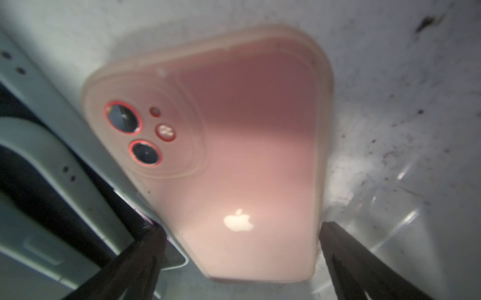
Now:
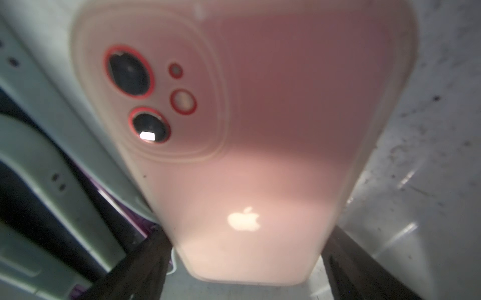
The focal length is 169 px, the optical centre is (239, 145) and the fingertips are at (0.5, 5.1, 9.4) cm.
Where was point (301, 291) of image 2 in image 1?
[304, 288]
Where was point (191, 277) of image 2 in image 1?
[202, 276]
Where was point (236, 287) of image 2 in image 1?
[242, 285]
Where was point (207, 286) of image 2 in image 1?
[213, 285]
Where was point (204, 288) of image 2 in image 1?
[210, 286]
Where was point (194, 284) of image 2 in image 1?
[200, 282]
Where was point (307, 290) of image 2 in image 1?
[308, 287]
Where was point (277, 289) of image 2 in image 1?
[280, 287]
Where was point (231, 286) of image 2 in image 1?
[237, 285]
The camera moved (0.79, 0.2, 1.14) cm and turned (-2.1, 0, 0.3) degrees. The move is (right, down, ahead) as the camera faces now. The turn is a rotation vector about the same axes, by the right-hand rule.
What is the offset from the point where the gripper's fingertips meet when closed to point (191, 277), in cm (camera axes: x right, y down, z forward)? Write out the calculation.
In image 1: (202, 276)
Lens distortion: small
With the camera's turn undone = (202, 276) rotated by (2.1, 0, -0.3) degrees = (204, 267)
Shift in x = 204 - 191 = 13 px
Pixels from centre = 204 - 239 = -35 px
Depth = (focal length * move right - pixels from centre * move ahead) / shift = (169 * 0.79 - (-35) * 1.14) / 13 = (133.51 - (-39.9)) / 13 = 173.41 / 13 = 13.3 cm
Right of the camera ~ -3.9 cm
Down from the camera ~ 9.7 cm
Offset = (right, down, depth) - fingertips = (-3.9, 9.7, 13.3) - (0.5, 5.1, 9.4) = (-4.4, 4.6, 3.9) cm
Between the fingers? no
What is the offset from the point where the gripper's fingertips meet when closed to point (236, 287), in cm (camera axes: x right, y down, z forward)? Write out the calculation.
In image 1: (242, 285)
Lens distortion: small, but non-square pixels can throw off triangulation
Depth by eye ~ 12.9 cm
Right of the camera ~ -0.2 cm
Down from the camera ~ 10.2 cm
Offset = (right, down, depth) - fingertips = (-0.2, 10.2, 12.9) - (0.5, 5.1, 9.4) = (-0.7, 5.1, 3.5) cm
Between the fingers? no
